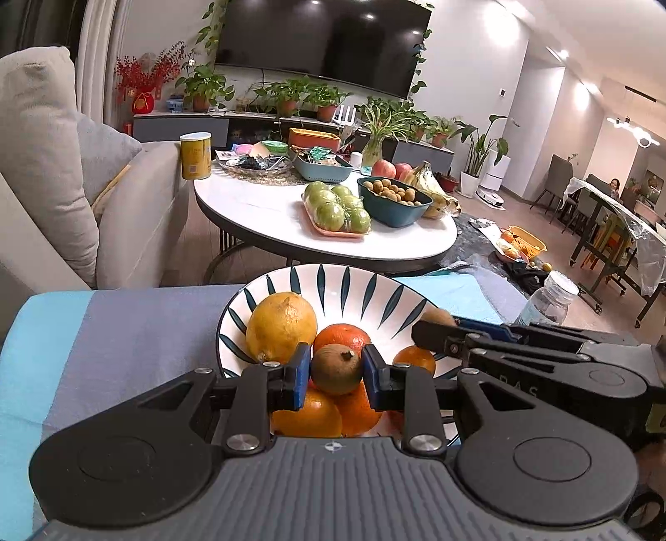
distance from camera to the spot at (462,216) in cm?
127.9 centimetres
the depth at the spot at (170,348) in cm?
20.2 centimetres
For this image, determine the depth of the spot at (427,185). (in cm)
87.7 centimetres
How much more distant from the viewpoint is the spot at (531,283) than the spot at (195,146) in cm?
15.4 centimetres
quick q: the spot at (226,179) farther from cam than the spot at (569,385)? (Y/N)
Y
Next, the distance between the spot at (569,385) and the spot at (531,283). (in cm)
95.4 centimetres
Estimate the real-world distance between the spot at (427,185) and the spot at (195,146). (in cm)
66.7 centimetres
